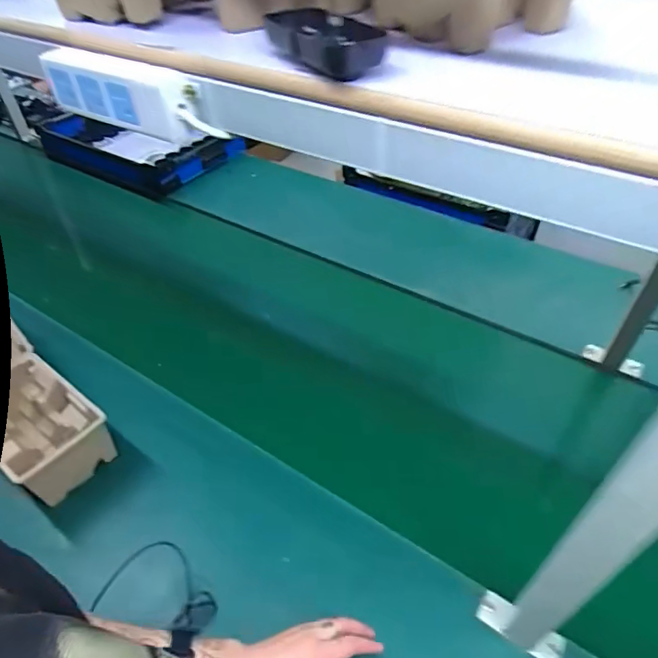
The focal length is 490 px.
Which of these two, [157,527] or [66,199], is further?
[66,199]

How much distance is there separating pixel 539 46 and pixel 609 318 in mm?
828

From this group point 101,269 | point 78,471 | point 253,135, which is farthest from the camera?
point 101,269

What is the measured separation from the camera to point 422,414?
1.269 metres

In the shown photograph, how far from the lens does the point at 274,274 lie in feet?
4.201

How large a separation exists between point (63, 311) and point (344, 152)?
1.470 metres

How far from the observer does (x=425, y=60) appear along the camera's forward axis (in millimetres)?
371

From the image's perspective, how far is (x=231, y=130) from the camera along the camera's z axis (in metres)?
0.412

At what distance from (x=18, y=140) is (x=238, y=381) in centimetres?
128.0

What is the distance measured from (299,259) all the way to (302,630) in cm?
87.4

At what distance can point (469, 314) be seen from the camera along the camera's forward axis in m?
1.083

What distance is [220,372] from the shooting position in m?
1.396

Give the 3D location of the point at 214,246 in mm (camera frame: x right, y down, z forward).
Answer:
(-317, -228, 1342)

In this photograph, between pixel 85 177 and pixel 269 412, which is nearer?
pixel 269 412

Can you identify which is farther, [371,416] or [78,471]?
[371,416]

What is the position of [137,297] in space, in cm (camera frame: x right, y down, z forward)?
(-57.9, -9.7, 147.0)

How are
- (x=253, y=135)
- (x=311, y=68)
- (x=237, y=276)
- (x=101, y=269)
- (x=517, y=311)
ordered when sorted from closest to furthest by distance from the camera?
(x=311, y=68) < (x=253, y=135) < (x=517, y=311) < (x=237, y=276) < (x=101, y=269)

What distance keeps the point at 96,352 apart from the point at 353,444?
0.724m

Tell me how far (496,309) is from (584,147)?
0.907 metres

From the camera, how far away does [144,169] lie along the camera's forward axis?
4.804ft

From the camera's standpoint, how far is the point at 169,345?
142.9 cm

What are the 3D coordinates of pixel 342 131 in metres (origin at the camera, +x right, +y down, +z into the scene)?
(0.010, -0.143, 0.352)

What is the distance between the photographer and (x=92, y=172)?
1.618 meters
